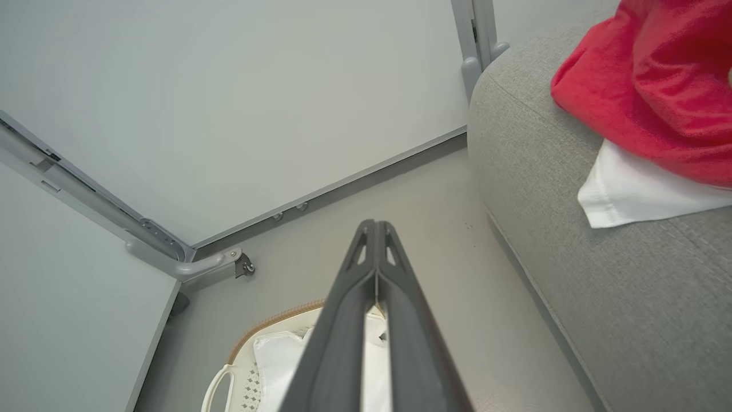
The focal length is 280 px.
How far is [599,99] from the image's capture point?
7.84 inches

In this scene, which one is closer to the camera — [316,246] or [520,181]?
[520,181]

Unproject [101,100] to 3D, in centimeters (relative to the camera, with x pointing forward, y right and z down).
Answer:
(58.8, -57.1, -22.5)

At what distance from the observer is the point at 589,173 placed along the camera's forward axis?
0.204 metres

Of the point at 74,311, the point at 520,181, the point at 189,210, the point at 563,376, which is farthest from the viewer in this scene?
the point at 189,210

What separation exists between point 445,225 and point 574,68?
445 millimetres

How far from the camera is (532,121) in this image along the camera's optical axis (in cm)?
27.9

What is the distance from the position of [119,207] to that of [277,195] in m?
0.439

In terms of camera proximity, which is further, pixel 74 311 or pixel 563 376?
pixel 74 311

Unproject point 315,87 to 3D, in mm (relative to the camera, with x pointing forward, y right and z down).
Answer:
(623, -107, -259)

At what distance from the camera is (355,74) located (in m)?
0.614

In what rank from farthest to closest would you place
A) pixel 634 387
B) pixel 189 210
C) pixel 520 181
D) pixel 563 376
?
1. pixel 189 210
2. pixel 563 376
3. pixel 520 181
4. pixel 634 387

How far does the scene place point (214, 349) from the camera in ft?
2.259

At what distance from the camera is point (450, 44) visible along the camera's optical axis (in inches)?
23.34

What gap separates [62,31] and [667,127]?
87.0 centimetres

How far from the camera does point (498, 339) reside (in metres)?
0.447

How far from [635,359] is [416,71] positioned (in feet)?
1.960

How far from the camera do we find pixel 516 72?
32.3 centimetres

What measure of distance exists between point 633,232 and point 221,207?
868 millimetres

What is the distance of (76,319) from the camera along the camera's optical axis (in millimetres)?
546

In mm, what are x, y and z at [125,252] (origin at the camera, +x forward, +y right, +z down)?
(689, -599, 121)

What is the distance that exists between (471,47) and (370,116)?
0.264 meters

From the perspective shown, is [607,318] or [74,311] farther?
[74,311]
